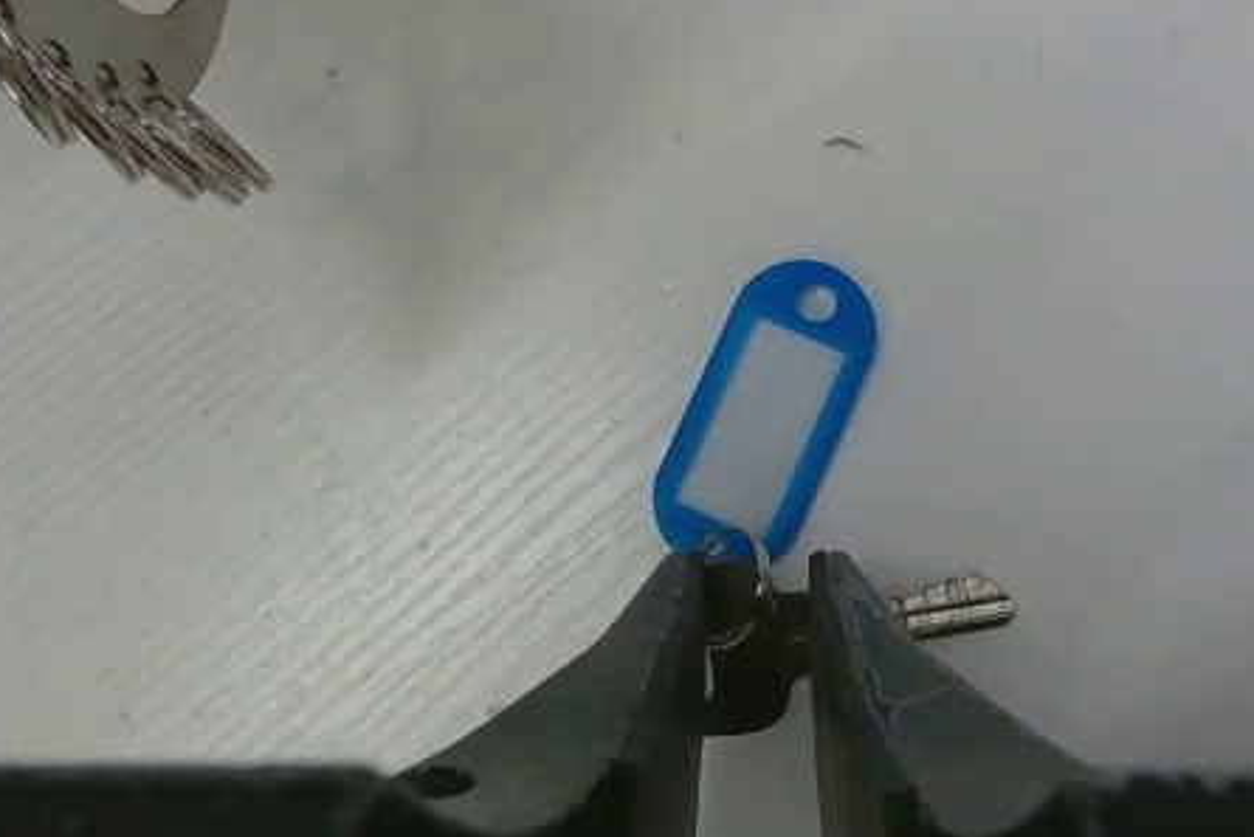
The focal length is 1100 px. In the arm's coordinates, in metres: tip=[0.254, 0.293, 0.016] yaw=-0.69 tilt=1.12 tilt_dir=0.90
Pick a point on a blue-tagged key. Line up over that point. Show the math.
Blue-tagged key: pixel (767, 412)
Spot straight below the gripper: (760, 573)
Error right in the picture ≈ 0.001 m
Error up in the picture ≈ 0.024 m
Picture right, in the arm's axes = (cos(yaw), sin(yaw)) = (cos(-0.69), sin(-0.69)) = (0.771, -0.637)
Picture up, in the arm's axes = (-sin(yaw), cos(yaw)) = (0.637, 0.771)
Move = error right · picture right + error up · picture up = 0.001 · (0.771, -0.637) + 0.024 · (0.637, 0.771) = (0.016, 0.018) m
Goal = tip + move = (0.254, 0.293) + (0.016, 0.018) = (0.270, 0.311) m
Length of the move = √(0.016² + 0.018²) = 0.024 m
Lined up before moving (within 0.02 m)? 0.024 ≥ 0.02, so no
